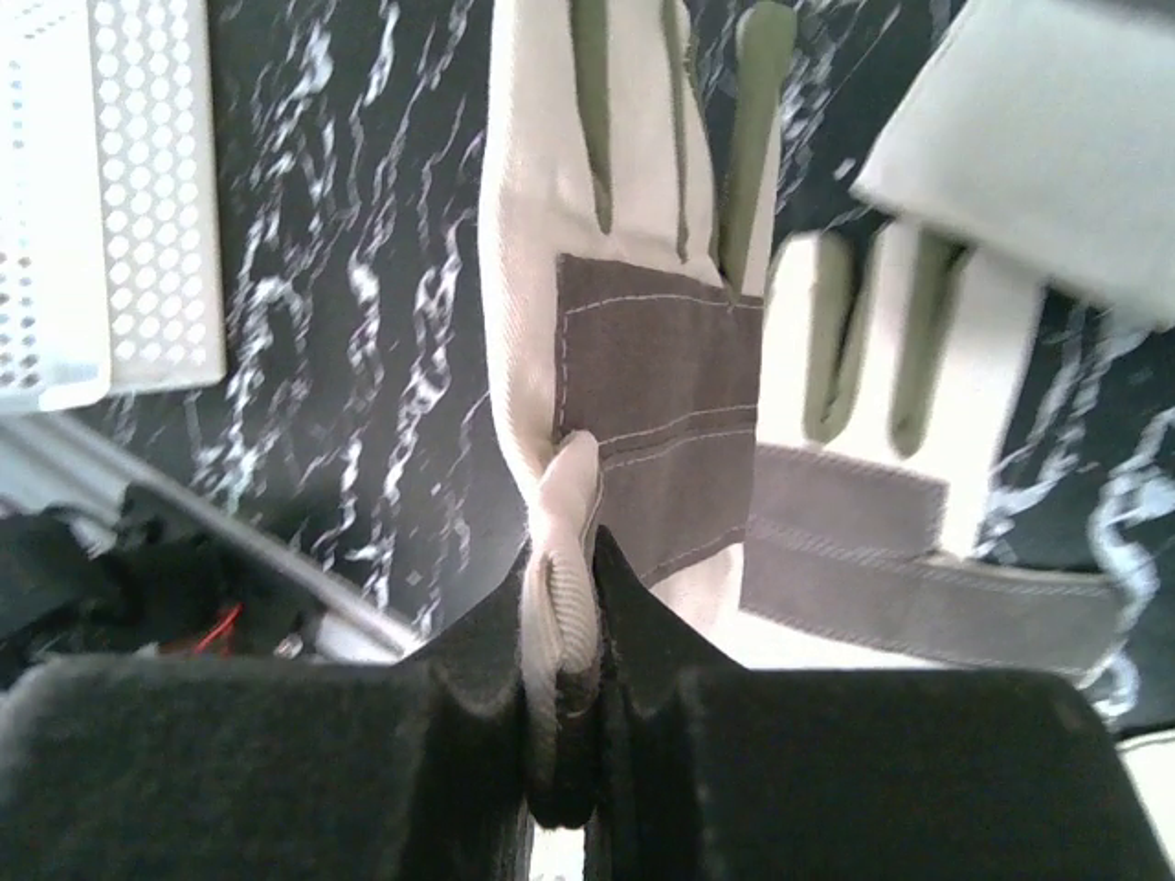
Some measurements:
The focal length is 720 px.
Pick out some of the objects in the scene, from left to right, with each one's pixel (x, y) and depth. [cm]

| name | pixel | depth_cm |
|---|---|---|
| white perforated tray | [111, 270] | 40.5 |
| white cloth | [1040, 134] | 26.1 |

